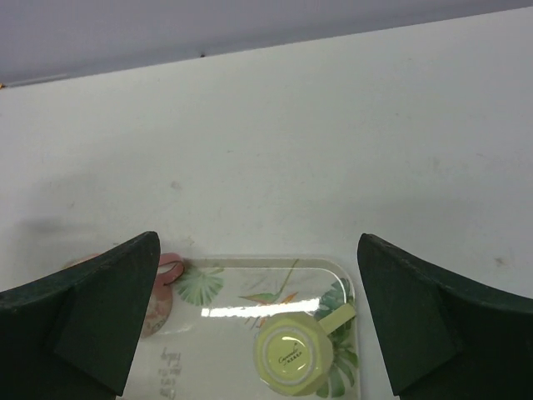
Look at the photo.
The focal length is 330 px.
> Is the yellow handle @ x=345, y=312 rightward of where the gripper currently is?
yep
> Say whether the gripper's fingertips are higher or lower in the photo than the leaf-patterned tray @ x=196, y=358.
higher
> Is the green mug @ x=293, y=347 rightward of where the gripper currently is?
yep
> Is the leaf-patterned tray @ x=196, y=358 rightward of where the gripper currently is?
nope
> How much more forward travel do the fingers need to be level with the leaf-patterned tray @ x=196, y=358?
1.2 inches
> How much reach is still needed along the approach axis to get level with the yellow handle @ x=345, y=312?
1.9 inches
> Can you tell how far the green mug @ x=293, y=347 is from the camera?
11.4 inches
